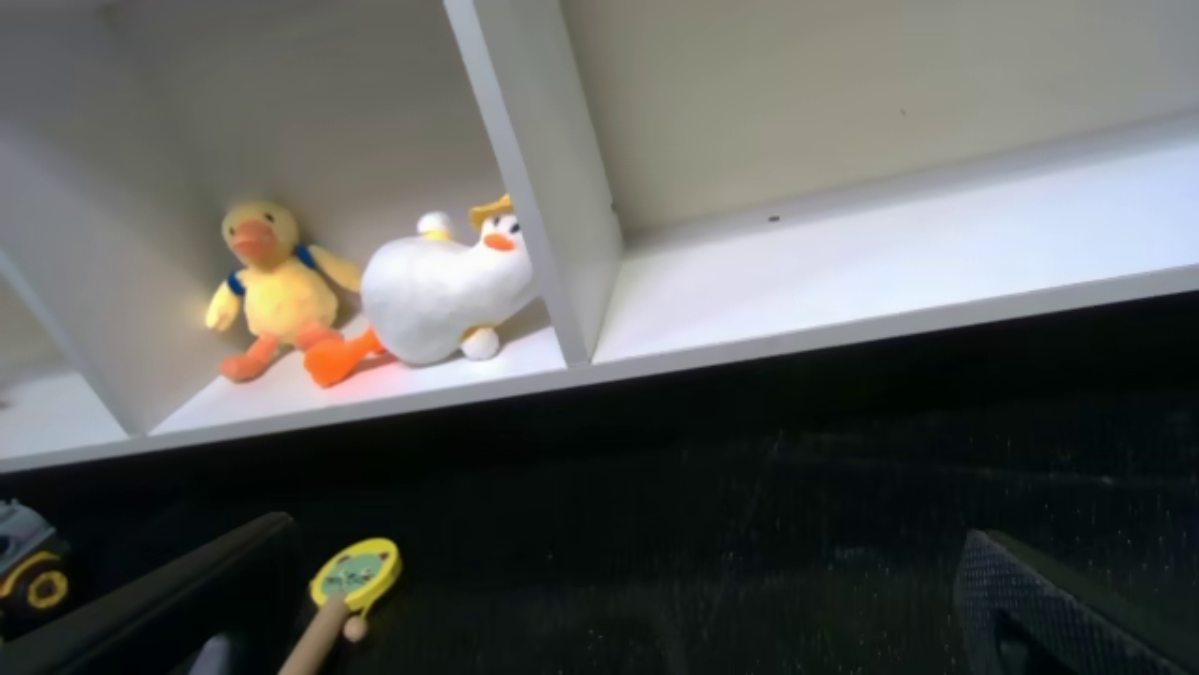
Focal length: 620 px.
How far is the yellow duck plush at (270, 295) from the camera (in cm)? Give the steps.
Real span ≈ 8.6 cm
Opposite edges: (220, 287), (335, 306)
Span in the image = √((335 - 220)² + (306 - 287)²) = 117 px
Distance = focal length · real span / span in the image = 620 · 8.6 / 117 = 45.6 cm
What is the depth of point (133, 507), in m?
0.51
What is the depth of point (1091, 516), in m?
0.26
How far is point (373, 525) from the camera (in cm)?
39.6
